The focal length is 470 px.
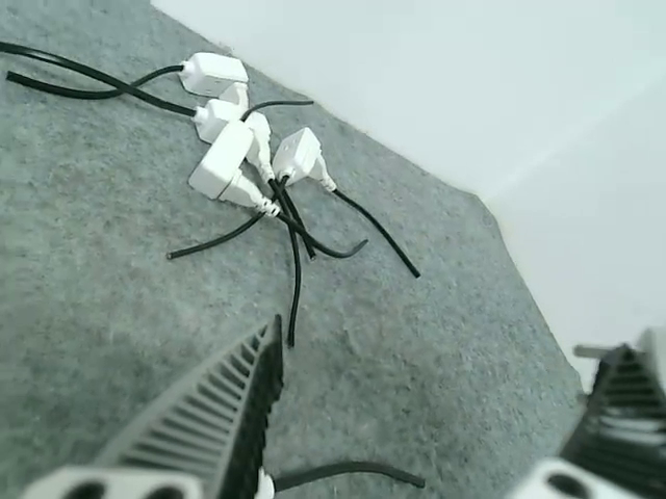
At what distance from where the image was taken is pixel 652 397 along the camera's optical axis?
0.294 ft

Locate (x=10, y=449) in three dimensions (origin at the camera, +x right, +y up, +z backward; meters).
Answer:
(-0.110, -0.068, -0.160)

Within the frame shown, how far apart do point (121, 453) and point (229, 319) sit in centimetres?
18.0

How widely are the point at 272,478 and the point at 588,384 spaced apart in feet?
1.74

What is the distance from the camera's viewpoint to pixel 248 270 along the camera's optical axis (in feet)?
0.96

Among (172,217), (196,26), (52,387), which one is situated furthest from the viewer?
(196,26)

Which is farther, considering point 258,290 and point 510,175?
point 510,175

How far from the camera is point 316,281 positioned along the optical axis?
33.4 centimetres

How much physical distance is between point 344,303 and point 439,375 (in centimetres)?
10.5

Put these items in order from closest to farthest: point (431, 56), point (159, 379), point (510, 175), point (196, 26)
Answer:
point (159, 379), point (196, 26), point (431, 56), point (510, 175)

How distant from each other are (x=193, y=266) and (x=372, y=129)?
372mm

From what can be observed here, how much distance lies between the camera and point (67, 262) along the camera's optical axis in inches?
8.35

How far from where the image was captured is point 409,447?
11.97 inches

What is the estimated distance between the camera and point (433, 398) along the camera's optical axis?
0.35 m

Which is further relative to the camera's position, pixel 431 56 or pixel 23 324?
pixel 431 56

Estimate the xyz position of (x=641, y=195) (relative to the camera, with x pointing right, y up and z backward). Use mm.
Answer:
(393, 69, -593)

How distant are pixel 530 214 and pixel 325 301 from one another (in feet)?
1.60

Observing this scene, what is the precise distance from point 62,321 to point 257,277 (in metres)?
0.12

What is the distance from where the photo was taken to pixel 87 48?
0.996 feet

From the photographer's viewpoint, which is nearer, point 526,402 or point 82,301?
point 82,301

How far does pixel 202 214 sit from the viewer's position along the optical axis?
0.29 meters

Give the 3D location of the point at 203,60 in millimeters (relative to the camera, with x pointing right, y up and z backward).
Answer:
(-93, 140, -346)

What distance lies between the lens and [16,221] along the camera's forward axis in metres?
0.21
